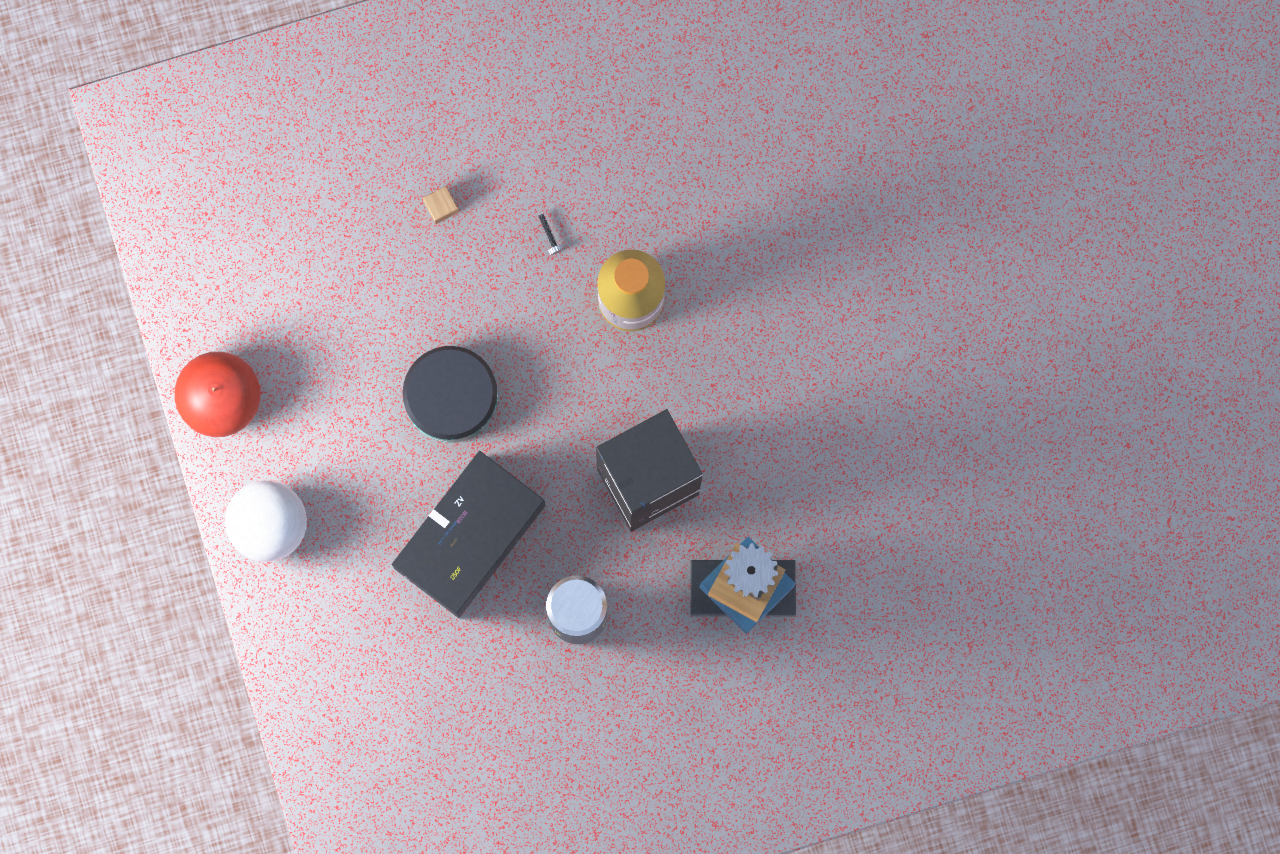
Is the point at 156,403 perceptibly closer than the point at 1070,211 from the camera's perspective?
No

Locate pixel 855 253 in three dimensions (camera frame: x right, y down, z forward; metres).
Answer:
(0.196, -0.158, 4.334)

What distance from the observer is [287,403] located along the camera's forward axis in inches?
170.00

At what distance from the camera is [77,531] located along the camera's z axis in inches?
195.89

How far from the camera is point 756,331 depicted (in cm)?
432.6

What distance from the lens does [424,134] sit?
4.344 m

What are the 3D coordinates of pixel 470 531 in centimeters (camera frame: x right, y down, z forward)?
(-15.1, 9.3, 424.4)

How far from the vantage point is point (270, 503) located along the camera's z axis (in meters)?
4.238

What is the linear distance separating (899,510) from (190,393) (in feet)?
2.119

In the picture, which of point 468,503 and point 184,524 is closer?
point 468,503

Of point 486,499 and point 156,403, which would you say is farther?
point 156,403

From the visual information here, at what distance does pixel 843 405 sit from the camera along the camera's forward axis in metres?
4.320

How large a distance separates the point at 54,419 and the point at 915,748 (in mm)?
1147

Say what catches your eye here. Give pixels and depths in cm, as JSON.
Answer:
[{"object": "box", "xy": [469, 534], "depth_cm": 424.4}]

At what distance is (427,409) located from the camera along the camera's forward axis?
4283mm

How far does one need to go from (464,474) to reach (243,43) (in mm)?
454

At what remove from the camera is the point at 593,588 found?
4167 millimetres

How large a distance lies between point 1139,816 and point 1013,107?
93.5 cm
